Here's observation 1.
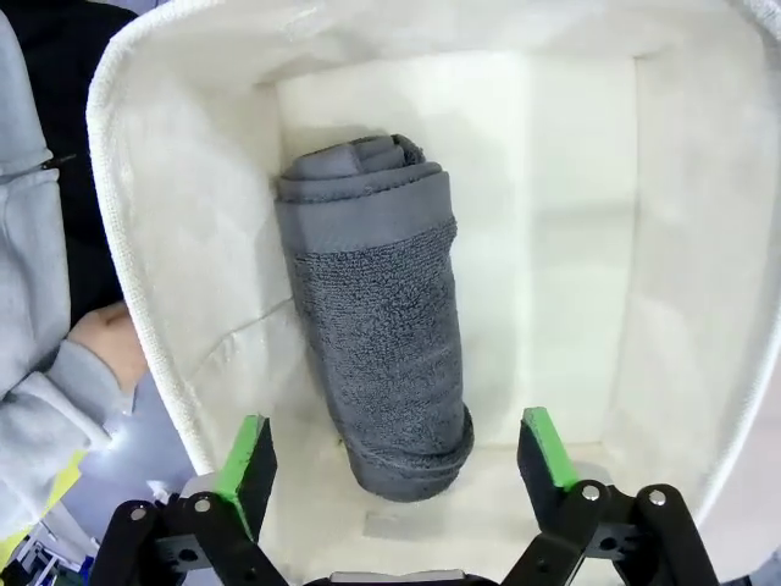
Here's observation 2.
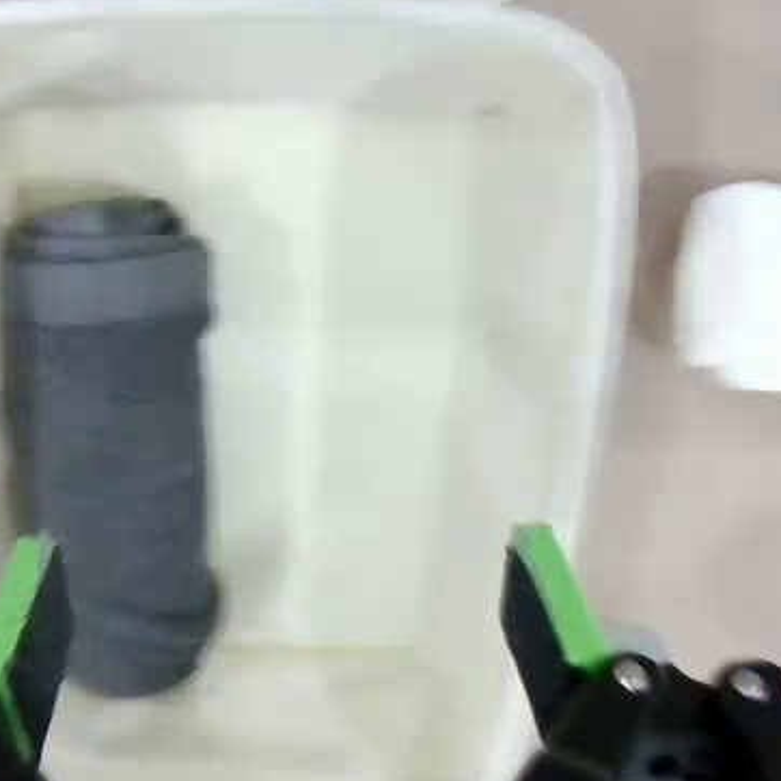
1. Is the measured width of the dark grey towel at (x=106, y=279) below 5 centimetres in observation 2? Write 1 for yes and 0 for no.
0
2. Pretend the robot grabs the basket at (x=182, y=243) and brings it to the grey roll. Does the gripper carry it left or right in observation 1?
Right.
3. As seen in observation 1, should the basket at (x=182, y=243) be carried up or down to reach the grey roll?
Down.
